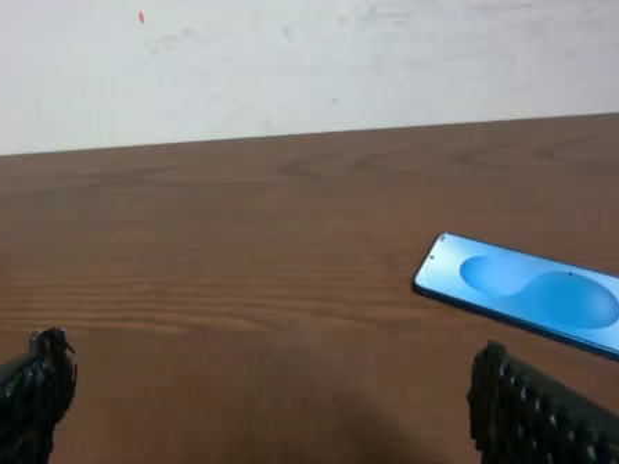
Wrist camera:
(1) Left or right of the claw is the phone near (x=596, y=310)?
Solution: Right
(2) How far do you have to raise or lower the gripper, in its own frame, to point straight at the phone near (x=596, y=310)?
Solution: 4.5 inches down
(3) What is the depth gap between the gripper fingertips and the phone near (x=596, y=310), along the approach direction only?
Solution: 6.5 inches
